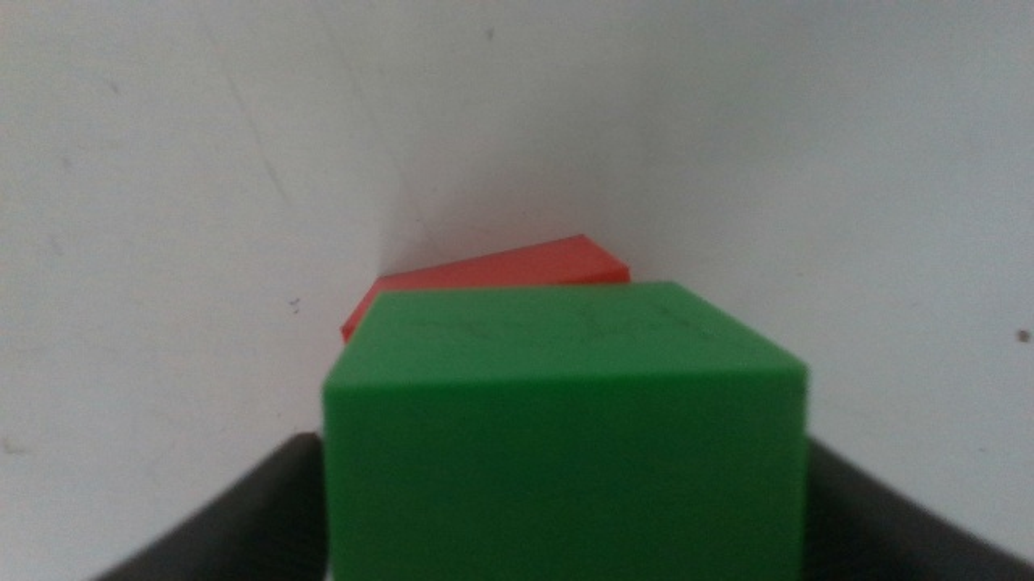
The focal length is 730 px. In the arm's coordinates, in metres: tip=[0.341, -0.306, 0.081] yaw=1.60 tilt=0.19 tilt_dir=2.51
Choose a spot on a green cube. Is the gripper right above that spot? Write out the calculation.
Green cube: pixel (564, 436)
Where the gripper would land: (540, 481)
Offset right in the image ≈ 0.000 m
Offset up in the image ≈ 0.019 m
Image right, in the arm's axes = (cos(yaw), sin(yaw)) = (cos(1.60), sin(1.60)) = (-0.029, 1.000)
Image up, in the arm's axes = (-sin(yaw), cos(yaw)) = (-1.000, -0.029)
Move = offset right × image right + offset up × image up = 0.000 × (-0.029, 1.000) + 0.019 × (-1.000, -0.029) = (-0.019, -0.001) m
Goal = tip + move = (0.341, -0.306) + (-0.019, -0.001) = (0.322, -0.307) m
Length of the move = √((-0.019)² + (-0.001)²) = 0.019 m
Lined up (within 0.02 m)? 0.019 < 0.02, so yes
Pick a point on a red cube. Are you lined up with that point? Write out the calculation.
Red cube: pixel (483, 270)
Where the gripper would land: (540, 481)
Offset right in the image ≈ -0.005 m
Offset up in the image ≈ 0.026 m
Image right, in the arm's axes = (cos(yaw), sin(yaw)) = (cos(1.60), sin(1.60)) = (-0.029, 1.000)
Image up, in the arm's axes = (-sin(yaw), cos(yaw)) = (-1.000, -0.029)
Move = offset right × image right + offset up × image up = -0.005 × (-0.029, 1.000) + 0.026 × (-1.000, -0.029) = (-0.026, -0.006) m
Goal = tip + move = (0.341, -0.306) + (-0.026, -0.006) = (0.315, -0.312) m
Length of the move = √((-0.026)² + (-0.006)²) = 0.027 m
Lined up (within 0.02 m)? 0.027 ≥ 0.02, so no
